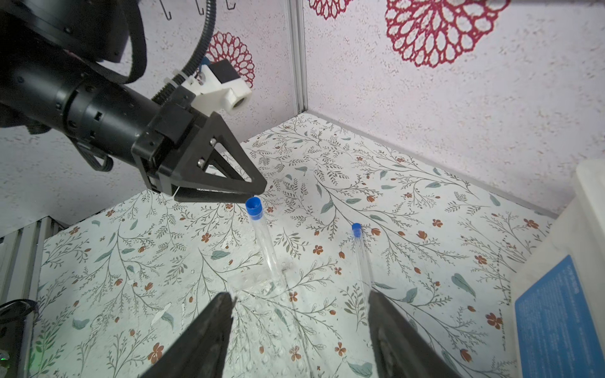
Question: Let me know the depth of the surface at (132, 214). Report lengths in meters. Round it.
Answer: 0.45 meters.

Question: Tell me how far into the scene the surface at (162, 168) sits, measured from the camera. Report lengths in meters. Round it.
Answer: 0.15 meters.

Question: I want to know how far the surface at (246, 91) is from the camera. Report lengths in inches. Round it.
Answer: 9 inches.

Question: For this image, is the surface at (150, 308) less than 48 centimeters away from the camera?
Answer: Yes.

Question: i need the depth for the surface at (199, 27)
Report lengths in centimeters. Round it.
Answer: 50 centimeters.

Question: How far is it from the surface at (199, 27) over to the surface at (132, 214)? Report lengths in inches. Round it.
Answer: 17 inches.

